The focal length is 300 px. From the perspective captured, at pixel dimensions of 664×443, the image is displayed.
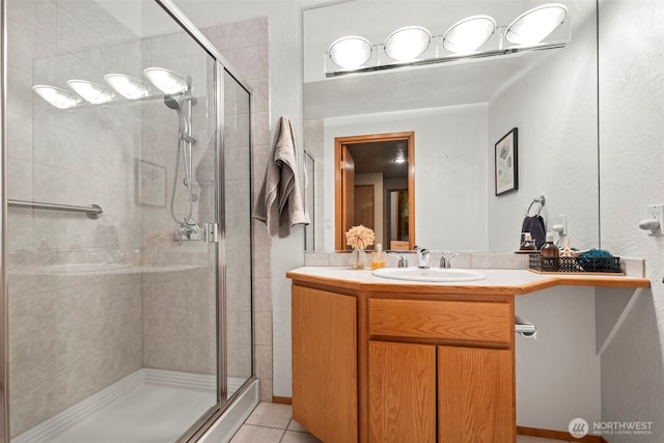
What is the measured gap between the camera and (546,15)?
147cm

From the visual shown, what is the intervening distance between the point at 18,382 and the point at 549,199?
224 cm

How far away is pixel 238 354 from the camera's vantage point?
169cm

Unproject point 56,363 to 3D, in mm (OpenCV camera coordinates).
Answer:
(-1058, 546, 1155)

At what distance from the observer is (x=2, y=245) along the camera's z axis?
70 centimetres

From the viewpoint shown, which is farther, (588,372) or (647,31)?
(588,372)

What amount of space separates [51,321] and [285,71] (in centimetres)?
164

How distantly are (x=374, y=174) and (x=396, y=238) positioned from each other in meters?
0.37

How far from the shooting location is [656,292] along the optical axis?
1133 mm

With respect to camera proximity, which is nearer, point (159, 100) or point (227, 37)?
point (159, 100)

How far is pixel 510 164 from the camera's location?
155cm

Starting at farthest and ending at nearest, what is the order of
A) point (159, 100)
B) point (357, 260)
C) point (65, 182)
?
point (357, 260) > point (159, 100) > point (65, 182)

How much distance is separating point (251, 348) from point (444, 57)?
197 centimetres

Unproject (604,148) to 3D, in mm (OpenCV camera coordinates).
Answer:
(1260, -336, 1392)

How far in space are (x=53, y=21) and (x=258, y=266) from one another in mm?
1347

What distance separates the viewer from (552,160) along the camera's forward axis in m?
1.51

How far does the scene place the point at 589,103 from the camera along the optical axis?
1.44 metres

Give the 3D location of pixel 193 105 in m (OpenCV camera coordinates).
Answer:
(-0.66, -0.55, 1.43)

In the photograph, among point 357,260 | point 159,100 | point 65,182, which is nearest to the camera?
point 65,182

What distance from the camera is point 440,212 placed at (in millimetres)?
1619

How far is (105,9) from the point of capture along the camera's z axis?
52.6 inches

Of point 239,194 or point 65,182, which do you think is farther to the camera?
point 239,194

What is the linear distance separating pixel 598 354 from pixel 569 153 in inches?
38.5
